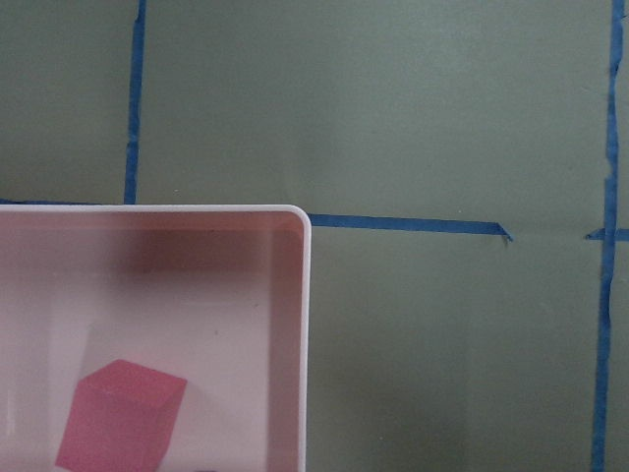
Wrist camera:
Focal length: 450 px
**Question:** Please report the distance between the lens and the point at (256, 201). Answer in cm. Leave out the unit.
**Answer:** 38.3

**Question:** So is the point at (38, 311) further from the camera than 27 centimeters, would you say?
**Answer:** yep

**Question:** Which one is less deep in the scene, the point at (576, 236) or the point at (189, 207)?
**Answer:** point at (189, 207)

